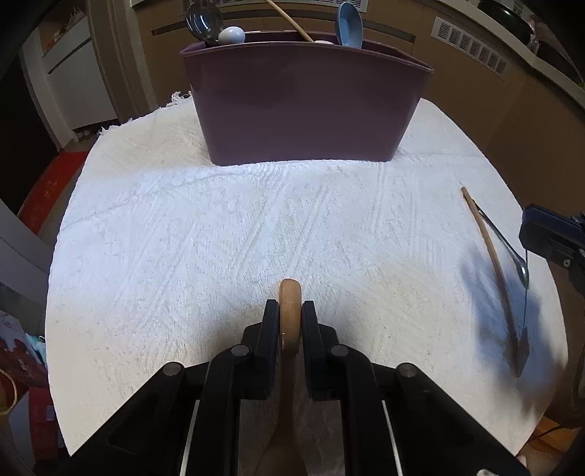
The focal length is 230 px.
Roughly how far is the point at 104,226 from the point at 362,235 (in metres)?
0.22

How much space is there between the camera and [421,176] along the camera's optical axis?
0.633ft

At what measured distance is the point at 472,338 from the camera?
0.12 metres

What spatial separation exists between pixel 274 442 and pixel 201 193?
18.0cm

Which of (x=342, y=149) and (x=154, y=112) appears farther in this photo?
(x=154, y=112)

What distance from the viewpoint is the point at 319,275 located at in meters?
0.14

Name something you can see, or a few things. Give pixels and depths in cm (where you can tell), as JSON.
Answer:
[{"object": "metal utensil", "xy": [508, 246]}, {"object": "wooden utensil", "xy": [495, 260]}, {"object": "white cloth", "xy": [255, 238], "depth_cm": 15.0}, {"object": "dark purple two-compartment utensil caddy", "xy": [307, 102], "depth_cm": 13.7}]

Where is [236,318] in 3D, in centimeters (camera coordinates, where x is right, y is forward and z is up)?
(-3.2, 12.5, -4.0)

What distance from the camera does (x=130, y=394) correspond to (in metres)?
0.09

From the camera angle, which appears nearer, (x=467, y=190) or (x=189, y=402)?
(x=189, y=402)

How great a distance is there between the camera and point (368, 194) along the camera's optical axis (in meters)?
0.17

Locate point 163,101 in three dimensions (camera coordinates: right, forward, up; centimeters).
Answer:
(-55.7, 71.0, 64.6)

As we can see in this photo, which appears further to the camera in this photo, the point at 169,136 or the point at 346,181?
the point at 169,136

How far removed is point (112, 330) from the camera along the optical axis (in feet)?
0.37

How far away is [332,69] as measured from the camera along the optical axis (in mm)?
112

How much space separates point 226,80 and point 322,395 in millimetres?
175

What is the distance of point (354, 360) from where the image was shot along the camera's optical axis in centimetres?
7.2

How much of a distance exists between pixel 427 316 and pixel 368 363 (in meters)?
0.09
